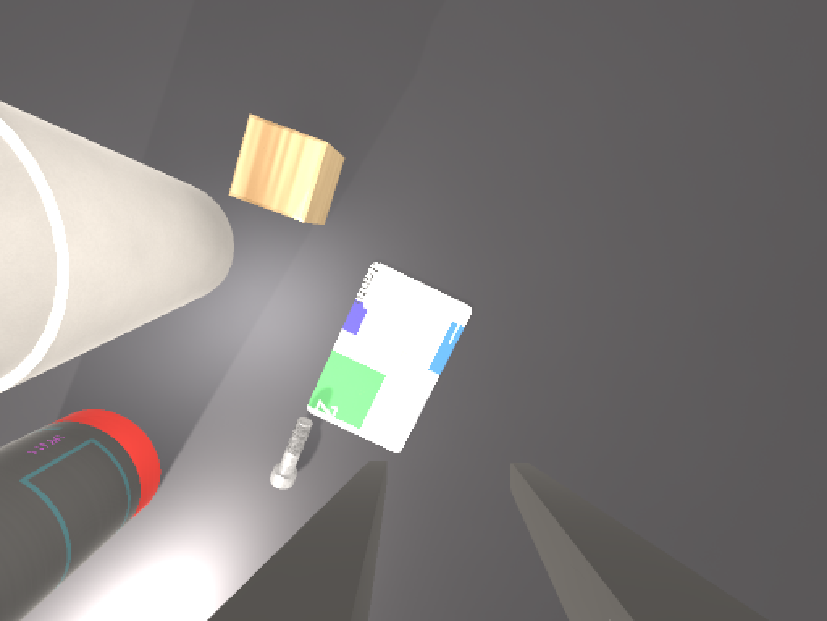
Prompt: In the tool frame, what's the up-or-down component of the offset to the cup seen at x=102, y=245 from the tool axis? No need to be exact.
Response: up 6 cm

Prompt: Compute the distance along the gripper's forward axis from the finger tips to the cube seen at x=286, y=172. No need to be exact.
Response: ~5 cm

Prompt: If the gripper were to line up with the bolt seen at x=288, y=468, would it shift left or right?
Response: left

Prompt: Forward distance along the gripper's pointing direction, fingertips to the card seen at x=388, y=356? No need to be exact.
Response: ~9 cm

Prompt: What move do the gripper fingers need, in their own frame, to reach the surface at x=70, y=392? No need to be exact.
Response: left 19 cm, up 0 cm and forward 10 cm

Prompt: What is the vertical displacement of the card seen at x=388, y=356 from the gripper axis in the gripper's own frame? No need to be exact.
Response: up 2 cm

Prompt: Is the fingertip distance to the surface at x=530, y=92 shorter than 10 cm? Yes or no?
Response: no

